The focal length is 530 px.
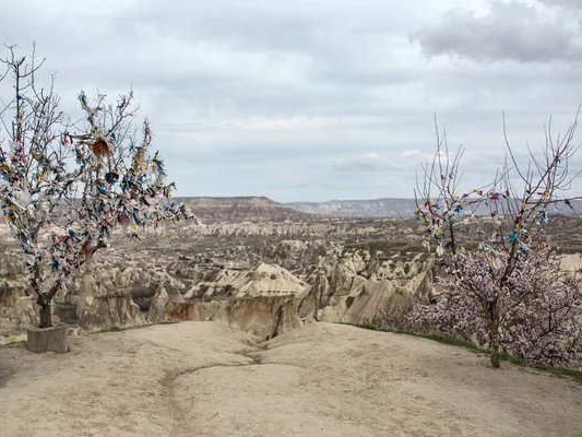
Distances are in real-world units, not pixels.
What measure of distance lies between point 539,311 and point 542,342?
128 centimetres

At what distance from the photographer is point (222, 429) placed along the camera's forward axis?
787 centimetres

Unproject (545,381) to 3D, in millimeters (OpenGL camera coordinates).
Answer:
(5150, -3307, -10883)

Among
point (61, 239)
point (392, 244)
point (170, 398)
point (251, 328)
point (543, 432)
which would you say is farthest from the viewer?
point (392, 244)

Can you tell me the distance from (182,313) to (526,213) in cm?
1652

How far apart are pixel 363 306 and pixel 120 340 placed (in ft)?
64.3

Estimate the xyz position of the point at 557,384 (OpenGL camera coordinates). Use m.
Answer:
(5.32, -3.31, -10.74)

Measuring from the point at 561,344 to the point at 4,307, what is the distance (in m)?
34.3

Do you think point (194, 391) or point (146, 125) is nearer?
point (194, 391)

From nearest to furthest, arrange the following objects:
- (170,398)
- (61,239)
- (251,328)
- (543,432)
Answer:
(543,432), (170,398), (61,239), (251,328)

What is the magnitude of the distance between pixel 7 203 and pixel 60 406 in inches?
175

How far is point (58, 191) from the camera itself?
1169 centimetres

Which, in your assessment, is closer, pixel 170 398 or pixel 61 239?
pixel 170 398

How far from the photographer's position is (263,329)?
25913 mm

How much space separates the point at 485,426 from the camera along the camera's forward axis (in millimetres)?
8308

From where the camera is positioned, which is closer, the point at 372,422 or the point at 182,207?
the point at 372,422

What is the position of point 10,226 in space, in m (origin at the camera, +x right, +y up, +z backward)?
(-5.80, -0.17, -10.84)

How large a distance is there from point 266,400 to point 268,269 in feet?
154

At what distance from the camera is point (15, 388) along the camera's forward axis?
29.9 ft

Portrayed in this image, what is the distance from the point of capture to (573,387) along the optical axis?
1054cm

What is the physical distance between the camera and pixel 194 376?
11166mm

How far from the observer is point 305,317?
1404 inches

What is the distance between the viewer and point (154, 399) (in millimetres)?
9522
